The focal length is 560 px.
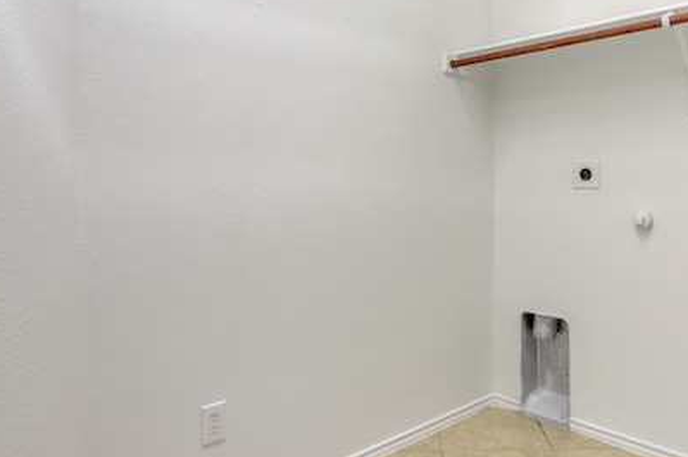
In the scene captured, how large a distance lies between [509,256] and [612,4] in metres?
1.06

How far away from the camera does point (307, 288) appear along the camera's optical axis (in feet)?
5.84

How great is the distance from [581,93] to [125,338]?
1.69 metres

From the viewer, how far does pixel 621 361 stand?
194cm

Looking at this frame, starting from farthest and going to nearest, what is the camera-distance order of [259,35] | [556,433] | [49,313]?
[556,433] > [259,35] > [49,313]

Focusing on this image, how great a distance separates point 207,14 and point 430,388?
1516 mm

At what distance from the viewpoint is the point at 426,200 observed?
6.83 ft

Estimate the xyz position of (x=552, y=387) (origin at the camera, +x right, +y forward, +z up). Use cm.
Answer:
(86, 227, -65)

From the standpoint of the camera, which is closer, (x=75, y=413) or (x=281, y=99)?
(x=75, y=413)

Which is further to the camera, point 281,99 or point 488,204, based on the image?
point 488,204

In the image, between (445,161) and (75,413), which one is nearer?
(75,413)

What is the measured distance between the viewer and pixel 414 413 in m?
2.11

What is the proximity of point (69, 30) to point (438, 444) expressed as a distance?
68.8 inches

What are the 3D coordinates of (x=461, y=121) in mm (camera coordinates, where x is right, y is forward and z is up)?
(475, 2179, 431)

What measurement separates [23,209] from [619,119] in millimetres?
1796

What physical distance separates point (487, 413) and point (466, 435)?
0.76 feet

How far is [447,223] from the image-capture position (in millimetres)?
2161

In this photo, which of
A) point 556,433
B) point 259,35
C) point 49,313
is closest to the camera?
point 49,313

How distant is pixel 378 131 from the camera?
1.91 m

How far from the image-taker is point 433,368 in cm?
217

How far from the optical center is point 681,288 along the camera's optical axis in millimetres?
1745

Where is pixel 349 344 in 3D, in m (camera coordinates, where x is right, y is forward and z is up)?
(0.03, 1.90, -0.38)

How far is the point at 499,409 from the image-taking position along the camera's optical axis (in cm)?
236
